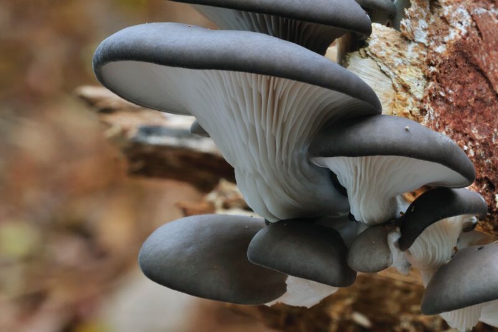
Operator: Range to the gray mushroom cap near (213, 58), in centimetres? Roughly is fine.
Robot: 24
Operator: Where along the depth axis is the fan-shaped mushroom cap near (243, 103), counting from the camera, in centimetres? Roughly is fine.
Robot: 27
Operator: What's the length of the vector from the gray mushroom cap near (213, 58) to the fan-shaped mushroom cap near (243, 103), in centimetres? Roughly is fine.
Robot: 4
